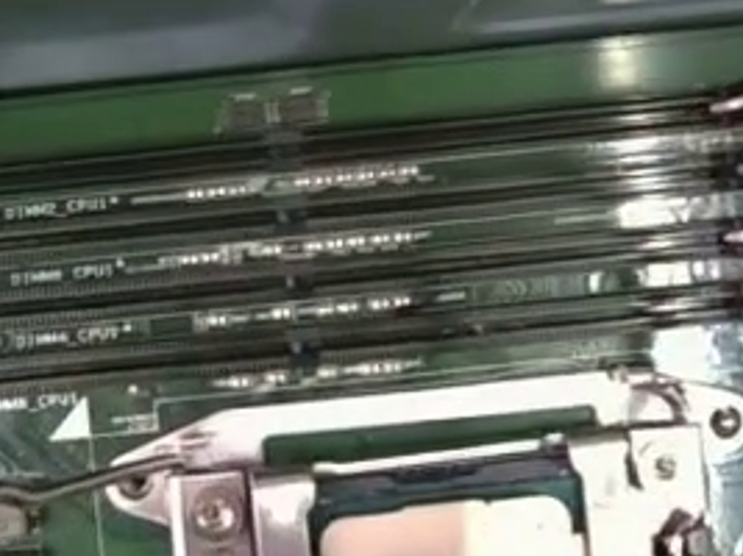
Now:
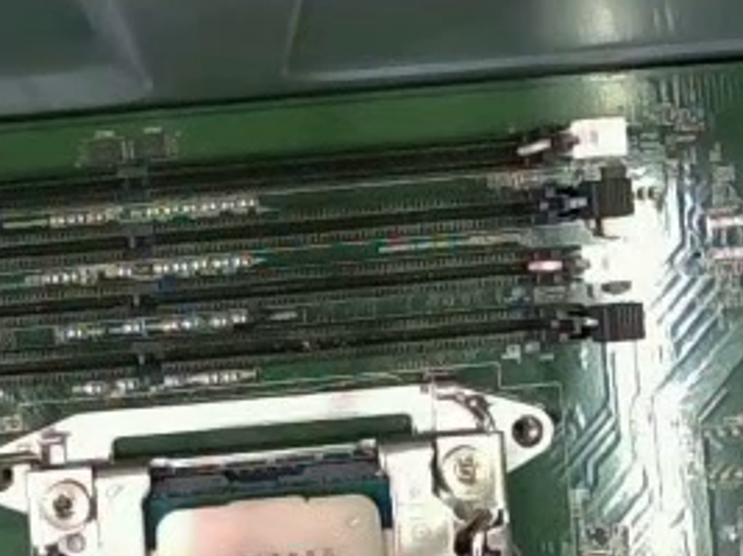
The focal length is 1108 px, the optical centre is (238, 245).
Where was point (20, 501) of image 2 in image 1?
[161, 511]
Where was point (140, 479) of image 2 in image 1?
[300, 484]
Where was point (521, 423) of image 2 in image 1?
[720, 413]
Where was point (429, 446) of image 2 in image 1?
[623, 440]
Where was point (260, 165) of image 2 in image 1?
[423, 128]
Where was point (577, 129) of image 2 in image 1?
out of view
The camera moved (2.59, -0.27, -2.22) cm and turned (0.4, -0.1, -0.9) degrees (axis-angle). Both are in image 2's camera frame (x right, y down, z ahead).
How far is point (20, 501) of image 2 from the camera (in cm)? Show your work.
In image 1: (161, 511)
Lens distortion: small
With the camera's turn undone = (161, 511) rotated by (-0.4, 0.1, 0.9) degrees = (159, 518)
Parallax in x = 159 - 20 = 139 px
Pixels from centre = 159 - 238 = -79 px
Depth = (focal length · move right - pixels from centre · move ahead) / parallax = (1108 · 2.59 - (-79) · (-2.22)) / 139 = (2869.72 - 175.38) / 139 = 2694.34 / 139 = 19.4 cm
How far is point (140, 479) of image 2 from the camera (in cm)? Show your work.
In image 1: (300, 484)
Lens distortion: small
With the camera's turn undone = (300, 484) rotated by (-0.4, 0.1, 0.9) degrees = (298, 493)
Parallax in x = 298 - 140 = 158 px
Pixels from centre = 298 - 238 = 60 px
Depth = (focal length · move right - pixels from centre · move ahead) / parallax = (1108 · 2.59 - 60 · (-2.22)) / 158 = (2869.72 - (-133.2)) / 158 = 3002.92 / 158 = 19.0 cm
